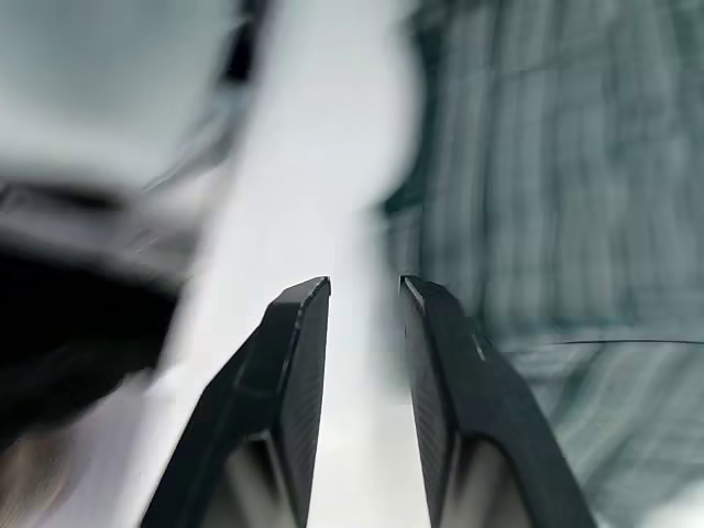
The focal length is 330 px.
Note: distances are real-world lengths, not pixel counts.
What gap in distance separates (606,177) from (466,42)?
5.30 inches

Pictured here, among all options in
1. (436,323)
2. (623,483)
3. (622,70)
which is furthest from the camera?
(622,70)

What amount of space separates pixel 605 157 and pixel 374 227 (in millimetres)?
135

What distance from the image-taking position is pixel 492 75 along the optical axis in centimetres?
22.0

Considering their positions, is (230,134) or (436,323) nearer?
(436,323)

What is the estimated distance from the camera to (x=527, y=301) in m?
0.173

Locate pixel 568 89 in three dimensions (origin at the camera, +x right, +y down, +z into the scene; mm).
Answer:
(133, -119, 206)

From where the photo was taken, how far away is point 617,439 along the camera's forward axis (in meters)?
0.152

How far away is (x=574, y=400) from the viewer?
0.159 meters

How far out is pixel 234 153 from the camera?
23.1 centimetres

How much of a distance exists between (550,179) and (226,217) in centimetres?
19.7

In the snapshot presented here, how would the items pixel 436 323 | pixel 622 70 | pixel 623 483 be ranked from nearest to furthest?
1. pixel 436 323
2. pixel 623 483
3. pixel 622 70

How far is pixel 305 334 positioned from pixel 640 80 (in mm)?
249

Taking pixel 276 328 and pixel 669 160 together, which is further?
pixel 669 160

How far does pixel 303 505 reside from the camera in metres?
0.066

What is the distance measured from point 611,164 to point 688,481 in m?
0.159

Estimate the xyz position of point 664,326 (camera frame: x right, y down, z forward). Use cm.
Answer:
(14.7, 2.1, 15.6)

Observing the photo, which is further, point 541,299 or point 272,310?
point 541,299

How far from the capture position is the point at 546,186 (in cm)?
18.8

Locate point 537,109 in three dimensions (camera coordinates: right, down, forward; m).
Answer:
(0.114, -0.107, 0.207)

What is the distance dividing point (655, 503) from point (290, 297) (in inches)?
7.31

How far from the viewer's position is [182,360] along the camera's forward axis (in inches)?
7.62

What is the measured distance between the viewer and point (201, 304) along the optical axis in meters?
0.203
